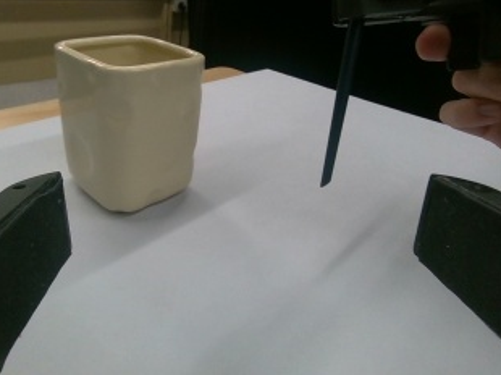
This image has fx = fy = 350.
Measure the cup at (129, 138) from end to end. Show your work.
Physical size ≈ 13.5 cm
Endpoints: (129, 36), (129, 210)
Apparent size = 210 − 36 = 174 px
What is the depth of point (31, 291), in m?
0.074
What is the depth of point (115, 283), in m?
0.204
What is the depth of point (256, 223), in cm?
26.3
